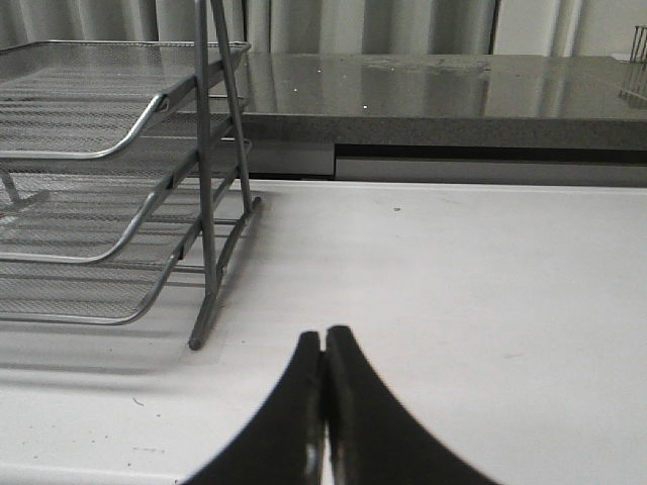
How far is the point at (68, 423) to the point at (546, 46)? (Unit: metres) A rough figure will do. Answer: around 1.24 m
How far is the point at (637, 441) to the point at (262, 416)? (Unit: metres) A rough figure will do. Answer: around 0.33 m
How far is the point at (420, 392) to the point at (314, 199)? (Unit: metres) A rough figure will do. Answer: around 0.34 m
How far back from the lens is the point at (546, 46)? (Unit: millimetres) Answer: around 1190 mm
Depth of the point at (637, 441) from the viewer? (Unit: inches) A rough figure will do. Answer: around 12 in
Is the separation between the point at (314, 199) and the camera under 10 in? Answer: no
